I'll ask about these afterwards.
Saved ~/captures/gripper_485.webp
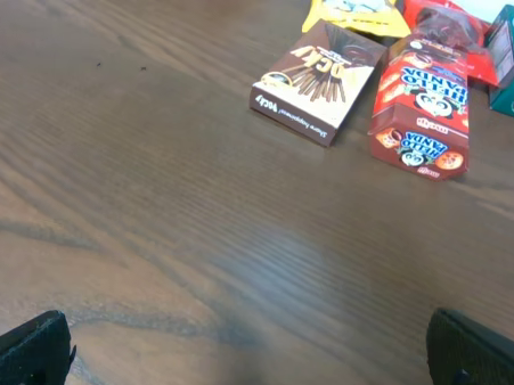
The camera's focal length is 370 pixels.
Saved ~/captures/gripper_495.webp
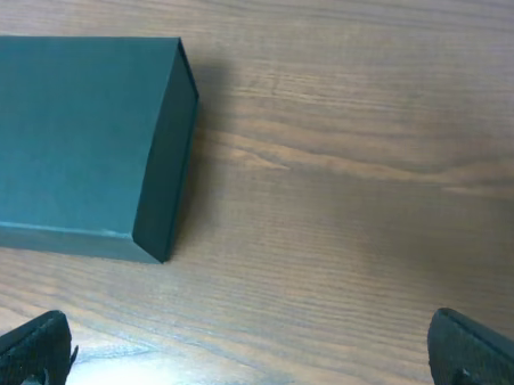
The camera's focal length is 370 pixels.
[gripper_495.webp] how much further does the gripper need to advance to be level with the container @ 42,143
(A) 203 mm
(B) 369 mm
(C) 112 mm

(A)

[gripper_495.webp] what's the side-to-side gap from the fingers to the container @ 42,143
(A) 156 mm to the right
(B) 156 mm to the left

(B)

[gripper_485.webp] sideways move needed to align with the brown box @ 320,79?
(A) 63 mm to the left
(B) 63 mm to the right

(B)

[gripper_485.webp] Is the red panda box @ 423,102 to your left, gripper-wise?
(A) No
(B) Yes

(A)

